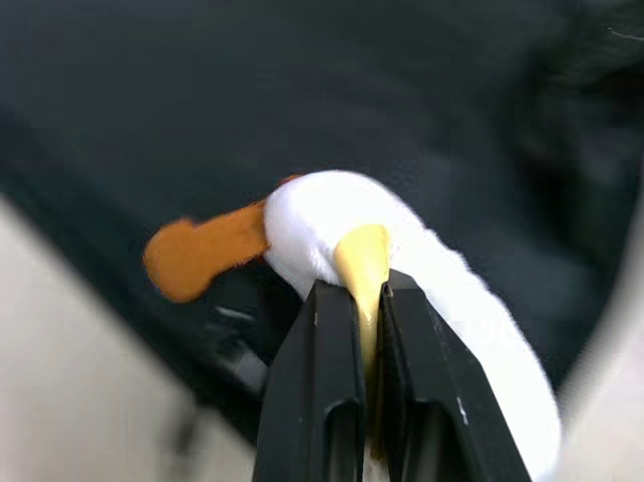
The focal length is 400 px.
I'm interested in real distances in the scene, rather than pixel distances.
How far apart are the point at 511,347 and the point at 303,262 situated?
0.058 m

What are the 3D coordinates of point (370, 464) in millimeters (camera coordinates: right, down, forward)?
(9, 40, 70)

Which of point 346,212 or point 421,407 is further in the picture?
point 346,212

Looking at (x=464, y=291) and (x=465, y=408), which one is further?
(x=464, y=291)

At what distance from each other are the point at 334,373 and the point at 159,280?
0.064 m

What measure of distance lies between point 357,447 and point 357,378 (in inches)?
0.41

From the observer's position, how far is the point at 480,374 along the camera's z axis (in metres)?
0.063

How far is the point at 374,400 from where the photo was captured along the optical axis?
0.244 feet

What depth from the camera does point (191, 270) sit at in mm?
104

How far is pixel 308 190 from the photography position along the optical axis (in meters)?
0.093

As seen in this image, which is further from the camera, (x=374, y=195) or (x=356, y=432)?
(x=374, y=195)

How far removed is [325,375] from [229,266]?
53mm

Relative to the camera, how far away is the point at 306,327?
7.0cm

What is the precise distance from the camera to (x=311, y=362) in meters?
0.064

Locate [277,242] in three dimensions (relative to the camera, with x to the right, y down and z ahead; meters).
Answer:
(-0.011, 0.000, 0.094)

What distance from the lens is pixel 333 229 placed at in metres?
0.085

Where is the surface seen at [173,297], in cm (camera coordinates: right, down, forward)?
(-4.0, 1.5, 10.8)

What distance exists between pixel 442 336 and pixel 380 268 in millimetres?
19

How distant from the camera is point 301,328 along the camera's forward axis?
0.229 feet

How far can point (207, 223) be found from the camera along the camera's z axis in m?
0.107
